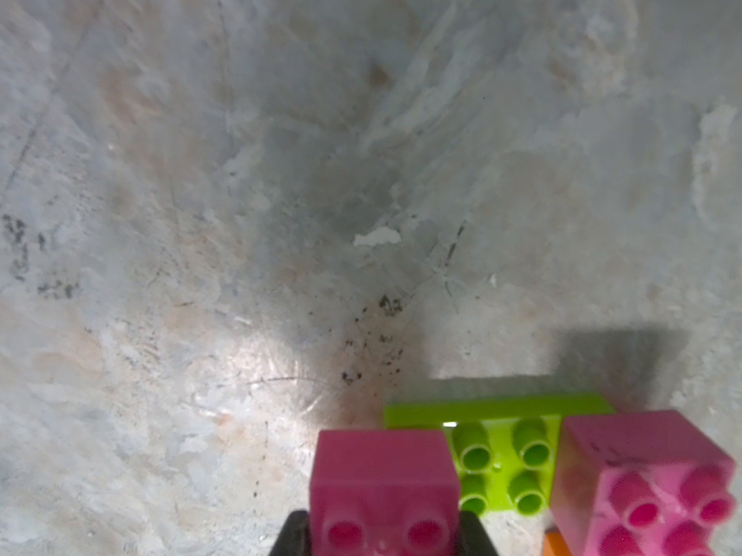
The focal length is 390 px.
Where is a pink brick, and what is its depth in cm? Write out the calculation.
Pixel: (385, 488)
Opposite edges: (311, 525), (457, 524)
Size in pixels = √((457 - 311)² + (525 - 524)²) = 146 px
Real size ≈ 3.3 cm
Distance = focal length · real size / size in pixels = 390 · 3.3 / 146 = 8.8 cm
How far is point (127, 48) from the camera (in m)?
0.087
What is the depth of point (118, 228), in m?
0.100
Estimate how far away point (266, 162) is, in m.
0.096
